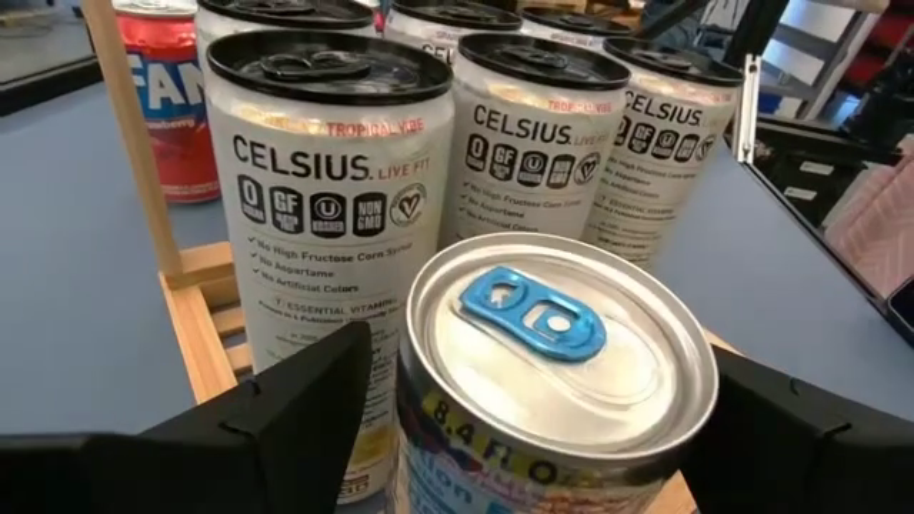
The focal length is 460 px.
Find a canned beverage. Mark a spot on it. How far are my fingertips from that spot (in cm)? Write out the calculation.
Where the fingertips would meet: at (503, 343), depth ≈ 11.0 cm
Canned beverage: at (550, 379), depth ≈ 7.4 cm
Ahead = object depth − fingertip depth = 7.4 − 11.0 = -3.6 cm
Right of the fingertips ≈ 0.4 cm
Down from the fingertips ≈ 0.0 cm
Total distance = √(ahead² + right² + down²) = √((-3.6)² + 0.4² + 0.0²) = 3.6 cm
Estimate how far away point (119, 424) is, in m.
0.188
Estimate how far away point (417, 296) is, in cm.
8.3
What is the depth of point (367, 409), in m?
0.152
